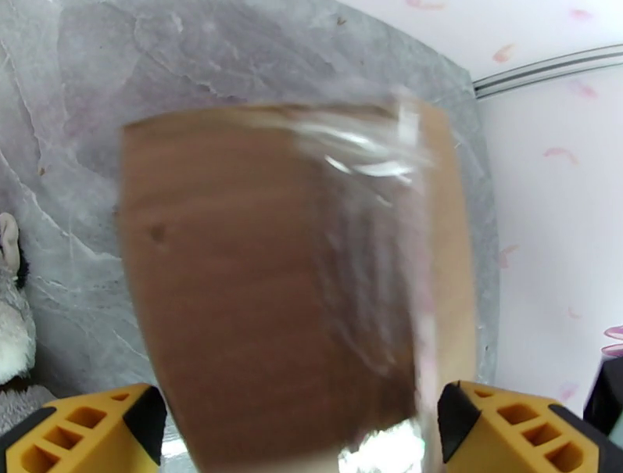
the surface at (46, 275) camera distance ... 0.163 metres
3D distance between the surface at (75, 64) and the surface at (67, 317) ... 0.188 metres
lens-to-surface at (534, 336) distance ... 0.519 metres
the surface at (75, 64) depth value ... 0.171 metres
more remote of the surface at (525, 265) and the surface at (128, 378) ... The surface at (525, 265)
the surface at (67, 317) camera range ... 0.170 metres
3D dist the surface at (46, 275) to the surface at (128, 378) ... 0.093 metres
